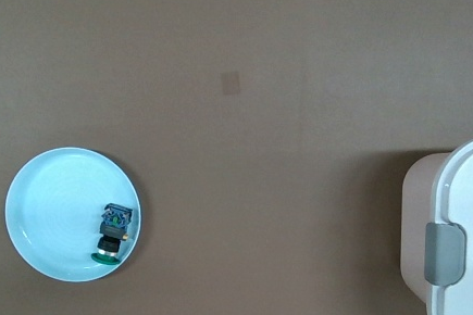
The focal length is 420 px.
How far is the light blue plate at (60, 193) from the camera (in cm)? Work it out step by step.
True size ≈ 18.1 cm
Opposite edges: (26, 261), (118, 169)
Apparent size = sqrt((118 - 26)^2 + (261 - 169)^2) = 130 px
Distance = focal length * true size / apparent size = 420 * 18.1 / 130 = 58.5 cm
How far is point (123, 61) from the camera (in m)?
0.554
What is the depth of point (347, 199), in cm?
57.2
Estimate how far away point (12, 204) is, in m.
0.567
